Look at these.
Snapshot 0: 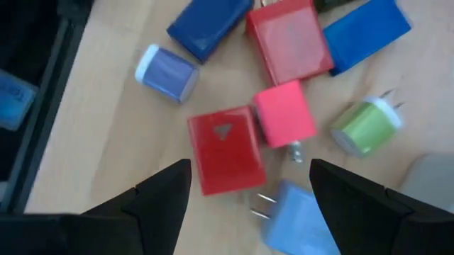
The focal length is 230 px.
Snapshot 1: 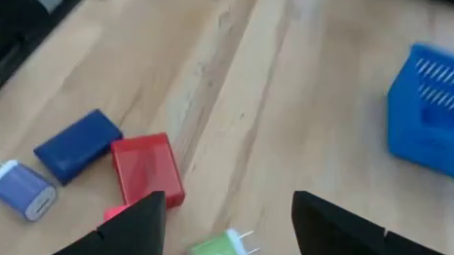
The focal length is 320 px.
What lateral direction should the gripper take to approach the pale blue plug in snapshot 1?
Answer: left
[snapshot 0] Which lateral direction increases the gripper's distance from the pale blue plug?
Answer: left
